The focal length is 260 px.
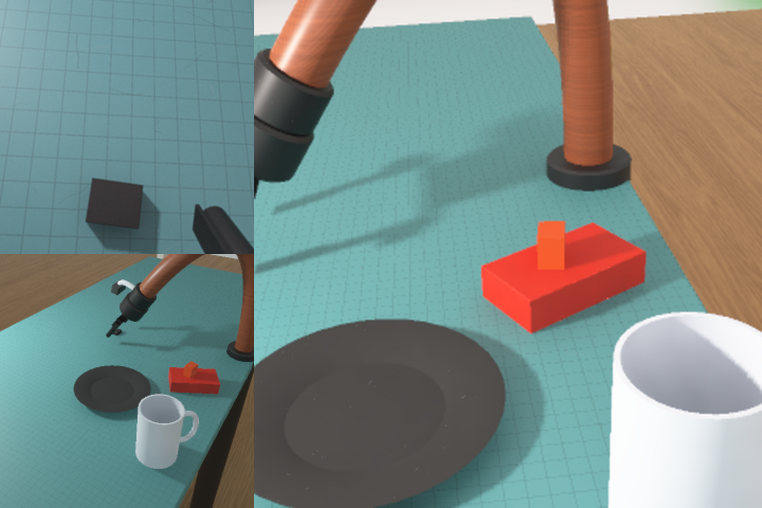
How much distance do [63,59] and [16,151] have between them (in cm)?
6.2

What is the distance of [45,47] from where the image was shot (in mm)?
163

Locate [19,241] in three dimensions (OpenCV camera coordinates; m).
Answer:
(-0.053, 0.057, 0.124)

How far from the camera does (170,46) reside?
0.174 meters

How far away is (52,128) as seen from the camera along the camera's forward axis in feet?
0.480

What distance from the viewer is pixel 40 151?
0.141m

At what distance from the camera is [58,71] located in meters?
0.159

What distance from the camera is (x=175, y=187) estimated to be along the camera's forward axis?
0.143m

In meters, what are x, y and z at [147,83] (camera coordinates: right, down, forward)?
(0.012, -0.026, 0.163)

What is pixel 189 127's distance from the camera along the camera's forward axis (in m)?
0.156

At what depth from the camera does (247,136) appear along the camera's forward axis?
158 millimetres

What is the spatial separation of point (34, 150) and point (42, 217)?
36mm

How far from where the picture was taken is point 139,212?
126mm

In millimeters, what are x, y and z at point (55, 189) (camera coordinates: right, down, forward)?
(-38, 33, 135)
